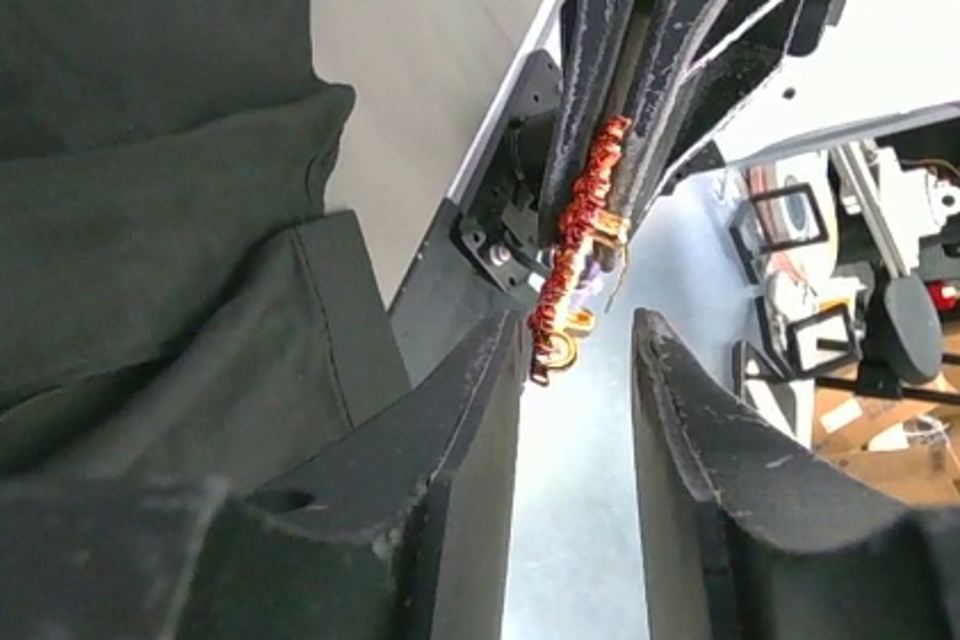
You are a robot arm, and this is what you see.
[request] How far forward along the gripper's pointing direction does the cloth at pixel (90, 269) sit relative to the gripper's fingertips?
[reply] About 11.8 centimetres.
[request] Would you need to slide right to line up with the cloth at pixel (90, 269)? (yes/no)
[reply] no
